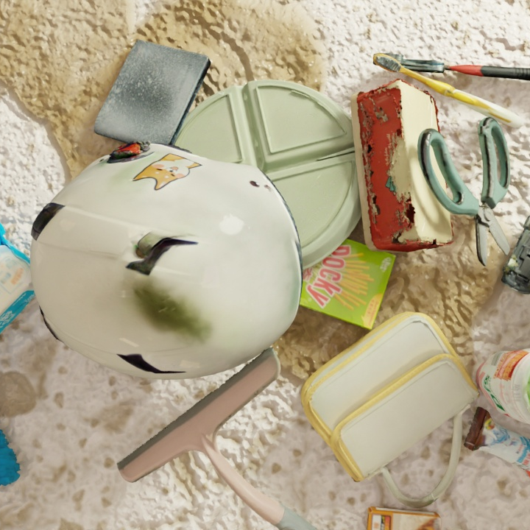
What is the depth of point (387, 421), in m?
0.662
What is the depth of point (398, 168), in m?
0.655
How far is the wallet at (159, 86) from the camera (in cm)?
73.6
